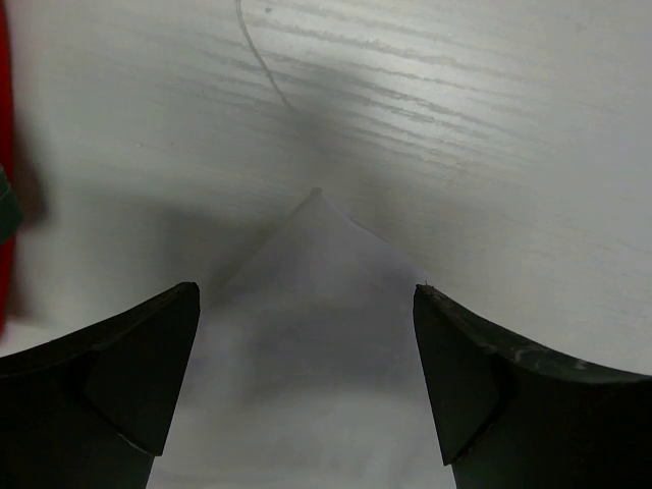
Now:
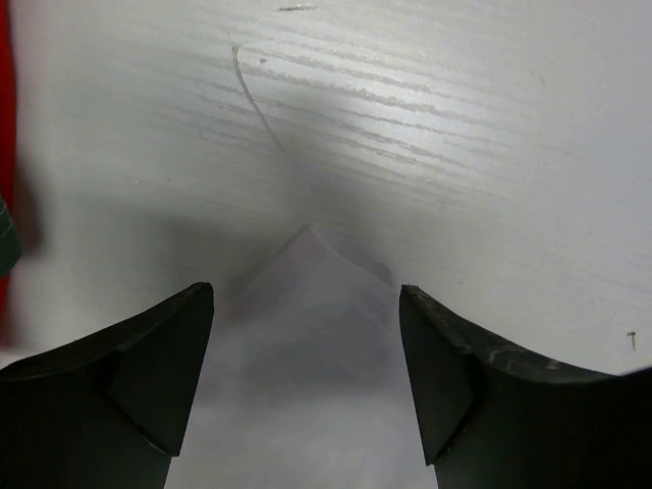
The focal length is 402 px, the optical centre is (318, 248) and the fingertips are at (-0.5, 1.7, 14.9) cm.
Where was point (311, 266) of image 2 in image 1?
[321, 235]
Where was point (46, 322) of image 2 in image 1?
[53, 293]
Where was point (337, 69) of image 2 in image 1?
[349, 18]
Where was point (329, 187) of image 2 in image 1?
[340, 149]
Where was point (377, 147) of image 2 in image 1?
[392, 104]
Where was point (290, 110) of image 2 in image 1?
[298, 65]
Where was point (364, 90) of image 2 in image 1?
[377, 41]
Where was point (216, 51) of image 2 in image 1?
[218, 3]
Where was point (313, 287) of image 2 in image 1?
[323, 258]
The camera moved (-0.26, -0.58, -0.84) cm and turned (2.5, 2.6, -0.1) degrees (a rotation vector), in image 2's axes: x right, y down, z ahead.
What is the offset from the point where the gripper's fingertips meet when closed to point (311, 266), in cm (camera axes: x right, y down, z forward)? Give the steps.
Match in image 1: (321, 235)
Lens distortion: small, but the parallax is too slight for a reliable depth
Estimated depth ≈ 16.1 cm
Right of the camera = (x − centre x) × depth / focal length = (311 − 318) × 16.1 / 402 = -0.3 cm
Down from the camera = (y − centre y) × depth / focal length = (266 − 248) × 16.1 / 402 = 0.7 cm
Offset = (right, down, depth) − fingertips = (-0.3, 0.7, 16.1) − (-0.5, 1.7, 14.9) = (0.2, -1.0, 1.2) cm
Would closing now pinch that exact spot? maybe
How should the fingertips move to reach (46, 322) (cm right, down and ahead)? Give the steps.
Match in image 1: (53, 293)
Lens distortion: small
Corrected for the turn = (53, 293) rotated by (-2.5, -2.6, 0.1) degrees = (24, 312)
Shift in x = 24 − 46 = -22 px
Pixels from centre = 24 − 318 = -294 px
Depth = (focal length × move right − pixels from centre × move ahead) / shift = (402 × (-0.26) − (-294) × (-0.84)) / (-22) = (-104.52 − 246.96) / (-22) = -351.48 / (-22) = 16.0 cm
Right of the camera ≈ -11.0 cm
Down from the camera ≈ 3.0 cm
Offset = (right, down, depth) − fingertips = (-11.0, 3.0, 16.0) − (-0.5, 1.7, 14.9) = (-10.5, 1.3, 1.1) cm
Would closing now pinch that exact spot? no
